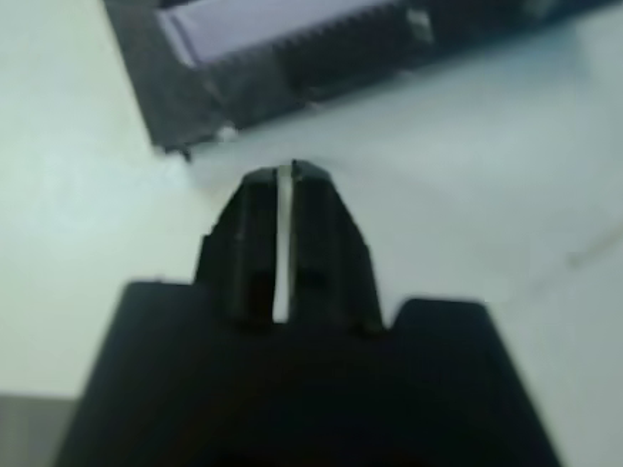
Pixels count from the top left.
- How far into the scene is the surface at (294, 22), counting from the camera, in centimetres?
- I'd say 9.0cm.
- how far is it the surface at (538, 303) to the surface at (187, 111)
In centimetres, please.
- About 11.2cm, straight-line.
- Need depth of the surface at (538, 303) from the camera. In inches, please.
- Close to 5.1in.
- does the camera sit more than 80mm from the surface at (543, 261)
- Yes.
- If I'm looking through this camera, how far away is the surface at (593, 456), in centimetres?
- 13.8cm or so.
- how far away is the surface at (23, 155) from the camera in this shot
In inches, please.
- The camera is 4.7in from the surface at (23, 155).
